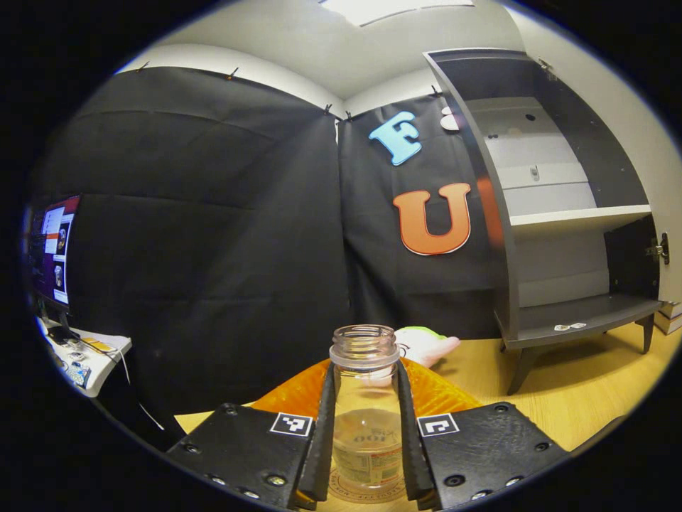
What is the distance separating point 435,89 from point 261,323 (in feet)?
5.01

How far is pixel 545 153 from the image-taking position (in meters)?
0.38

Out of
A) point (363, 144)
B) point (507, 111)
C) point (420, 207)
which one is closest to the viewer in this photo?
point (507, 111)

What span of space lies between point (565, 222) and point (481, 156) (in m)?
0.19

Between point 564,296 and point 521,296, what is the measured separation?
130mm

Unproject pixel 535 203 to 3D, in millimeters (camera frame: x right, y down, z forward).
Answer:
(496, -159, 414)

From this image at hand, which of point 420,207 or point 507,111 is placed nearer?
point 507,111

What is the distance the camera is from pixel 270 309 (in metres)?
0.78

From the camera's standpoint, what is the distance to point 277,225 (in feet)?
2.73

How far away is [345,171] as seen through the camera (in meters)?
1.04

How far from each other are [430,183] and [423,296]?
1.640ft

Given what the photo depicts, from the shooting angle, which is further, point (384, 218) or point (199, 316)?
point (384, 218)

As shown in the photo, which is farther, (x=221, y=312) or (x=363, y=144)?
(x=363, y=144)

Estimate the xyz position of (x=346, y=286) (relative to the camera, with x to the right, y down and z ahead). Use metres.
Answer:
(0.021, 0.145, 0.952)

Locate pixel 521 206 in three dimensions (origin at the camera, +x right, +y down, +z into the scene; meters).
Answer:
(0.462, -0.150, 0.439)

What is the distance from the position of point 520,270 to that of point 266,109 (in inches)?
45.56

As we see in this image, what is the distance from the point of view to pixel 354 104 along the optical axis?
1.75m

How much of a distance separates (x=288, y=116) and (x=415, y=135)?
2.000 ft

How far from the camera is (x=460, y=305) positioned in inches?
27.11

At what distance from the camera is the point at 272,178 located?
0.83 metres

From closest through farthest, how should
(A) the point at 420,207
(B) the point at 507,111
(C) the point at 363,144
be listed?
(B) the point at 507,111 → (A) the point at 420,207 → (C) the point at 363,144

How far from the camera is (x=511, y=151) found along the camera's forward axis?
0.45 meters

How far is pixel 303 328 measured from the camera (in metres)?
0.82
